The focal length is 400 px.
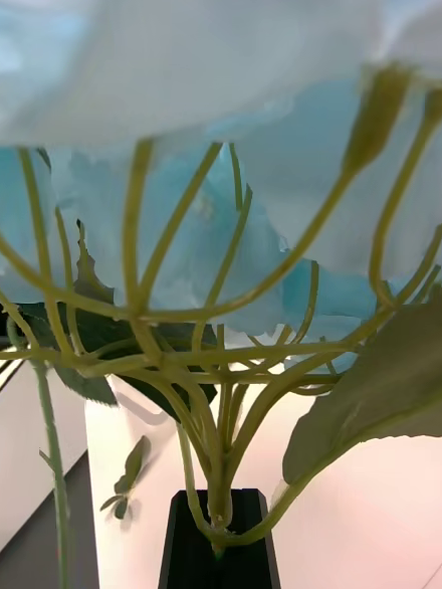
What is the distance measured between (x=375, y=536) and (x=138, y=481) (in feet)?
1.360

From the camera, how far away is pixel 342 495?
1.237 ft

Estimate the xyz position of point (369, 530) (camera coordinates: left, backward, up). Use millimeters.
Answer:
(-129, -338, -205)

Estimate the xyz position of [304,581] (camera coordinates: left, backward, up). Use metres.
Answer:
(-0.076, -0.347, -0.259)

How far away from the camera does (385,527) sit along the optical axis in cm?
33.1

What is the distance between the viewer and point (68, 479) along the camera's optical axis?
2.624 meters

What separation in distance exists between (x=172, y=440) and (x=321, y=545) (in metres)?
0.335

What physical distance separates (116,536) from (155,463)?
0.116 meters

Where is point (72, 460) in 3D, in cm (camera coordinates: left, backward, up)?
(103.5, -268.8, -116.2)

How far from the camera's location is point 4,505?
2.546 meters

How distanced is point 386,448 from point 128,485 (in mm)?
439

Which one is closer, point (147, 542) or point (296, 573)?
point (296, 573)

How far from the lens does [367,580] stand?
0.314m

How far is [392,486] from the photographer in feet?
1.149

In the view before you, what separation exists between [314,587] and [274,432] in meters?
0.178

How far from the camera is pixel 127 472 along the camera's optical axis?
0.652m

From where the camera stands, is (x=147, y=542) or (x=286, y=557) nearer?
(x=286, y=557)

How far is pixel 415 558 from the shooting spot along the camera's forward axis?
0.302m

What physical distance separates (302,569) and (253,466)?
136 mm

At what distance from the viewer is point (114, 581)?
1.704ft
